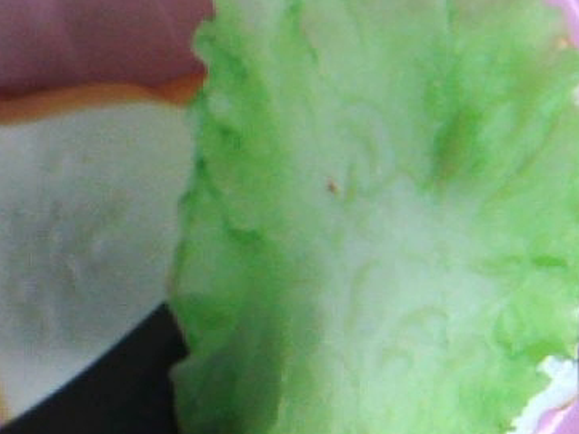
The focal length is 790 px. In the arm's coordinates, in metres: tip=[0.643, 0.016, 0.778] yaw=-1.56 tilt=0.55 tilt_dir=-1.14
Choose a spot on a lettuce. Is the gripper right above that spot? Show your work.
Lettuce: pixel (402, 197)
Where the gripper would land: (355, 288)
Gap right in the picture ≈ 0.010 m
Gap up in the picture ≈ 0.015 m
Picture right, in the arm's axes = (cos(yaw), sin(yaw)) = (cos(-1.56), sin(-1.56)) = (0.011, -1.000)
Picture up, in the arm's axes = (-sin(yaw), cos(yaw)) = (1.000, 0.011)
Move = gap right · picture right + gap up · picture up = 0.010 · (0.011, -1.000) + 0.015 · (1.000, 0.011) = (0.015, -0.010) m
New position = tip + move = (0.643, 0.016) + (0.015, -0.010) = (0.658, 0.006) m
Distance to move = √(0.015² + (-0.010)²) = 0.018 m
Lined up (within 0.02 m)? 0.018 < 0.02, so yes
